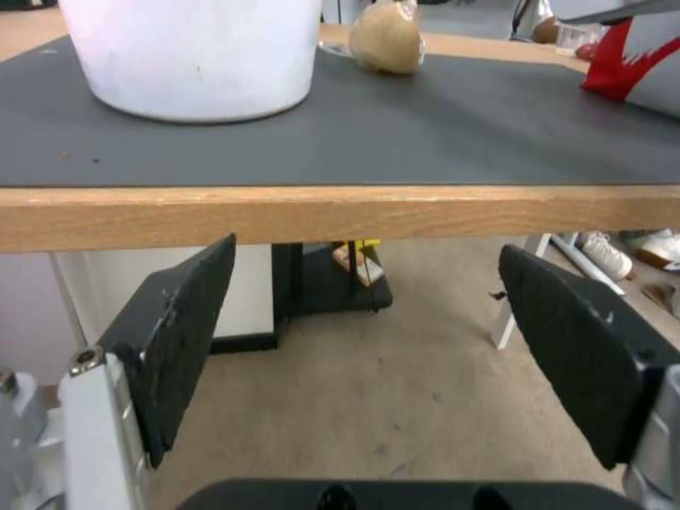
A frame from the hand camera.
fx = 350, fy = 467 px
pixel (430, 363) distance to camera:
116 cm.
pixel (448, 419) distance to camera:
102 cm.
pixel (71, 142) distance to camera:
24 cm.
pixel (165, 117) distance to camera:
27 cm.
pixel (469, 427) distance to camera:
101 cm.
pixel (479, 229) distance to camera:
26 cm.
